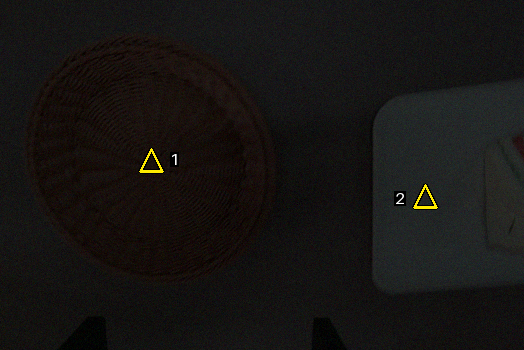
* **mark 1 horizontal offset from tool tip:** left: 9.5 centimeters
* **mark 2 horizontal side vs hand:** right
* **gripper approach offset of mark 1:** 29.1 centimeters
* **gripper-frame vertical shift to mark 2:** up: 2.2 centimeters
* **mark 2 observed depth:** 44.7 centimeters
